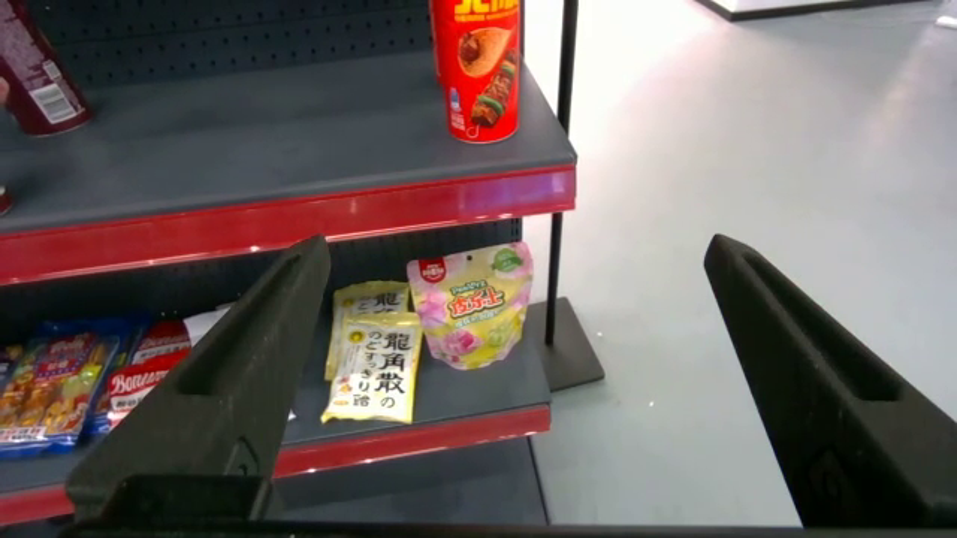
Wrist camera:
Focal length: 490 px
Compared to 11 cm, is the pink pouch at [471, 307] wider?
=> yes
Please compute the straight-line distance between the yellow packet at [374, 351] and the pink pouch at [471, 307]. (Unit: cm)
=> 19.8
